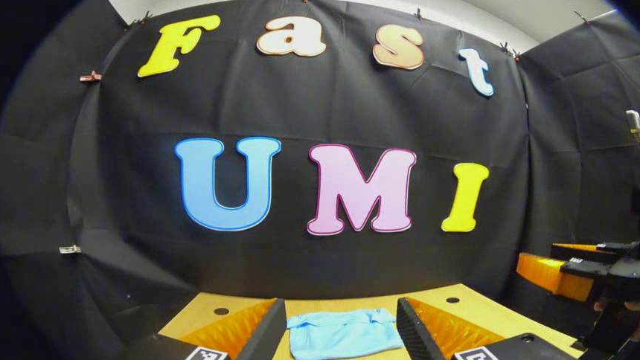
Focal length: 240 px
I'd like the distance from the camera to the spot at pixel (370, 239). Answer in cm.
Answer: Approx. 74.0 cm
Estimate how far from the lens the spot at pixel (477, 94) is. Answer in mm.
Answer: Approx. 786 mm
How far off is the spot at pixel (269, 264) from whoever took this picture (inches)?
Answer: Approx. 28.4 in
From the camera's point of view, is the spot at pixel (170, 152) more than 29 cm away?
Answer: Yes
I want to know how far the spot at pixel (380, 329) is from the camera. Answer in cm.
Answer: Approx. 56.8 cm
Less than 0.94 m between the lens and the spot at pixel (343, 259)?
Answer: Yes
